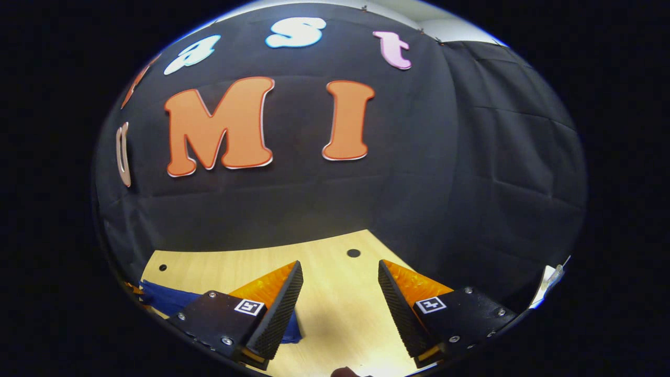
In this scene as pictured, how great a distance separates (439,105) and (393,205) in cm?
56.1

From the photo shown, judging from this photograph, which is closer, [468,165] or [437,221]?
[468,165]

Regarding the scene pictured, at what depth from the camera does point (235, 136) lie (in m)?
0.39

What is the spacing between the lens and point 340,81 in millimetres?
424

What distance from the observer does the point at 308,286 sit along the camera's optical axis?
41.3cm

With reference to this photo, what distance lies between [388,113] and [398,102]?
0.254 feet

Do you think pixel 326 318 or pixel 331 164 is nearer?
pixel 326 318

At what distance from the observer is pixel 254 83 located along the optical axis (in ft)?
1.09

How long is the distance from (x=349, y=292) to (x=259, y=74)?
75.3 centimetres

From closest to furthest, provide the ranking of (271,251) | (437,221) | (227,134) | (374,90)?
(227,134) → (374,90) → (271,251) → (437,221)

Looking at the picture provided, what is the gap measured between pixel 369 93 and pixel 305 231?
619 mm

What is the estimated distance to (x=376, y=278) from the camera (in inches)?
17.65

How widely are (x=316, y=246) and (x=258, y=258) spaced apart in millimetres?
227

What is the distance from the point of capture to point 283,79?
0.36 meters

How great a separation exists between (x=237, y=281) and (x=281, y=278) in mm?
449

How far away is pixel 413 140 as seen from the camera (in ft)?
2.04

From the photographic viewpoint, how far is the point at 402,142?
0.61 meters

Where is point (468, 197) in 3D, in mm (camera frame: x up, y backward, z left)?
(-24, -568, -579)

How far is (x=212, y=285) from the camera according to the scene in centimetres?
33.9

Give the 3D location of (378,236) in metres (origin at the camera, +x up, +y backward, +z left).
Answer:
(-0.243, -0.770, -0.207)

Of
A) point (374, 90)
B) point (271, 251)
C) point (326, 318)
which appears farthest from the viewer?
point (271, 251)

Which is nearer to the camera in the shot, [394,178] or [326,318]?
[326,318]

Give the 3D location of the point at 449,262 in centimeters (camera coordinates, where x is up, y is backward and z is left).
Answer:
(-39.9, -63.2, -57.4)
